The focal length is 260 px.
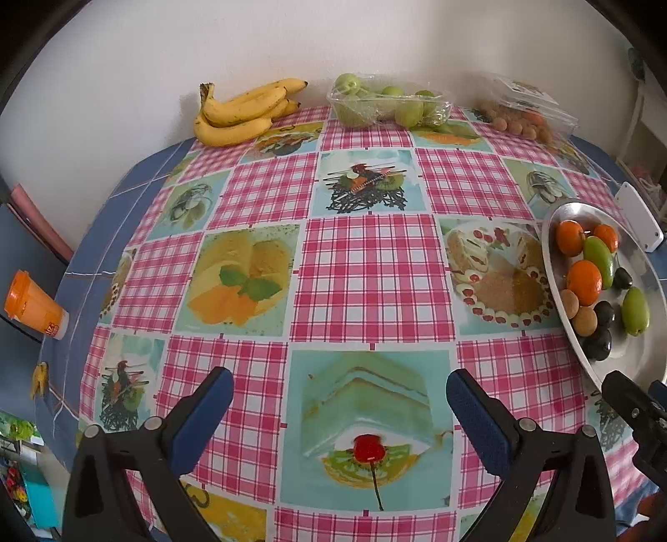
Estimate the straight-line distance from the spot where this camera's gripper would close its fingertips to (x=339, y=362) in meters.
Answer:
0.047

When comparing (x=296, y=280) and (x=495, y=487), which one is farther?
(x=296, y=280)

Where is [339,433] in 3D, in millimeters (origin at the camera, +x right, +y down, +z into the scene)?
(1, 92, 151)

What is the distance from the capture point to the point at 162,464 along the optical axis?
4.5cm

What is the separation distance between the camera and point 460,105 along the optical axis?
356mm

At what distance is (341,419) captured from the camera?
0.156 m

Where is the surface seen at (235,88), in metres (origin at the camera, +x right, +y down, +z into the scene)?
(-0.202, -0.405, 0.355)

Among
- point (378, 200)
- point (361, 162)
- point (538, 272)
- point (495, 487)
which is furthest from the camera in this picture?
point (361, 162)

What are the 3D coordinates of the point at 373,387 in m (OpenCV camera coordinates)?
(0.024, 0.063, 0.164)

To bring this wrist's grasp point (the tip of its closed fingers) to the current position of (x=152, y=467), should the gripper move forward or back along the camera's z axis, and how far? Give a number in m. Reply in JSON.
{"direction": "back", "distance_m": 0.088}

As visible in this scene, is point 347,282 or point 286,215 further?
point 286,215

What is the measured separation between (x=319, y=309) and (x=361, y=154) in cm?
21.1

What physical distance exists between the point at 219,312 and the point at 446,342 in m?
0.187

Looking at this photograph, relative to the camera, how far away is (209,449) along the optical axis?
151mm

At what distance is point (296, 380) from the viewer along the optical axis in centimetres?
17.3

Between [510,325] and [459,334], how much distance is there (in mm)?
47

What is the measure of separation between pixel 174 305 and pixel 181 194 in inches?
7.96

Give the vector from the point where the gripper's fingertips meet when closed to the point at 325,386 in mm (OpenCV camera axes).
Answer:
(-8, 29, 38)

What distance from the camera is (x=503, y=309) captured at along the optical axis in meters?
0.174

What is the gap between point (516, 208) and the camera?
22.1cm

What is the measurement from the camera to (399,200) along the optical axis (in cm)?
24.2

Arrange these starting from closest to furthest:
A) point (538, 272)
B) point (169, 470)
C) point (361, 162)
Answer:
point (169, 470), point (538, 272), point (361, 162)

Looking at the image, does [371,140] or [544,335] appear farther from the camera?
[371,140]

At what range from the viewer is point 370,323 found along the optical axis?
0.186 metres

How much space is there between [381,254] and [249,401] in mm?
158

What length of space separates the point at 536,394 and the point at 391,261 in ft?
0.533

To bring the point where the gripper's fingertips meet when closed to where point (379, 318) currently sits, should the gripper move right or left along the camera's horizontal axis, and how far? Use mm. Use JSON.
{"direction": "right", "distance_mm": 31}
